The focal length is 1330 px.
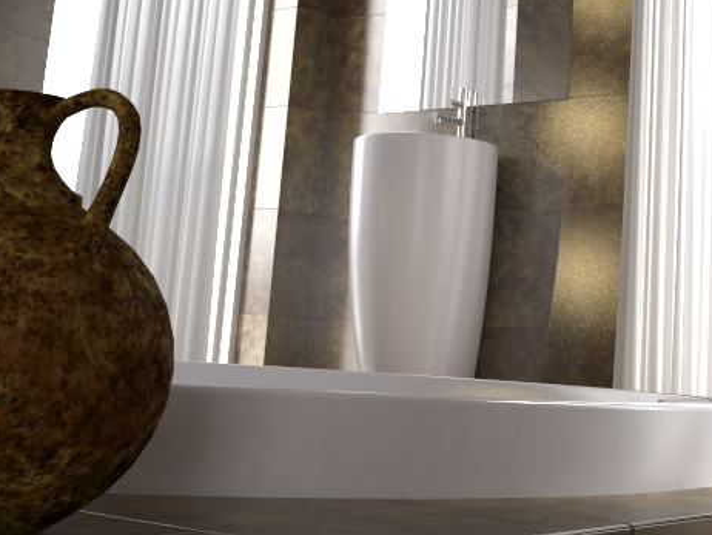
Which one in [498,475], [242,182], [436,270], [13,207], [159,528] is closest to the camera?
[13,207]

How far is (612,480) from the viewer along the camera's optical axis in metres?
1.34

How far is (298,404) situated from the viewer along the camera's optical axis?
117cm

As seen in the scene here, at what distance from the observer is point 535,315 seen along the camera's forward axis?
4.16 metres

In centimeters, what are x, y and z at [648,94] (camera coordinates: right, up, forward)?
(88, 51, 395)

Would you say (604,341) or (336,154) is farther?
(336,154)

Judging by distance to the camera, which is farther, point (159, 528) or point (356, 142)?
point (356, 142)

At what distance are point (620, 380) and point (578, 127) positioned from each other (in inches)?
31.0

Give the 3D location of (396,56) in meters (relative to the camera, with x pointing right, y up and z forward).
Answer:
(0.14, 0.73, 4.61)

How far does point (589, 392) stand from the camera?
7.93 feet

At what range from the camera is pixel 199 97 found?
170 inches

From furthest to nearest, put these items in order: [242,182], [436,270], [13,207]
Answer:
[242,182], [436,270], [13,207]

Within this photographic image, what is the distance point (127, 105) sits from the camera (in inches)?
32.6

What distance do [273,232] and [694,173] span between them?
1512 millimetres

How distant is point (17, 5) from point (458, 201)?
1389mm

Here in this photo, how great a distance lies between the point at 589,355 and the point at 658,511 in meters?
2.85

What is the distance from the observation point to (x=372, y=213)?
404 cm

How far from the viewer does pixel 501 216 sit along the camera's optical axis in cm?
427

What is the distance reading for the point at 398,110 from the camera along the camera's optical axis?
15.0ft

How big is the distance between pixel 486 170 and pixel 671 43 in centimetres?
68

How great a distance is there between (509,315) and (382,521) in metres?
3.22

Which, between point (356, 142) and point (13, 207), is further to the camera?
point (356, 142)

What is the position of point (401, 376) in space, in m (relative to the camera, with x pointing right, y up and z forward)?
(0.09, -0.21, 2.74)
